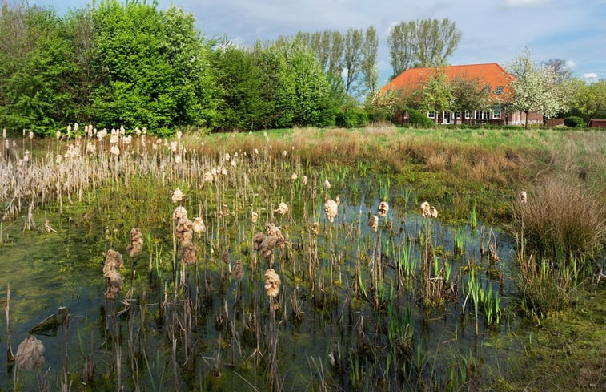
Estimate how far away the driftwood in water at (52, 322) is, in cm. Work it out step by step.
Edge pixels: (33, 334), (69, 307)
Physical size ≈ 37.2 cm
Size in the image = √((69 - 33)² + (334 - 307)²) = 45 px
Focal length ≈ 410 px
Distance from the camera = focal length × physical size / size in the image = 410 × 37.2 / 45 = 338.9 cm
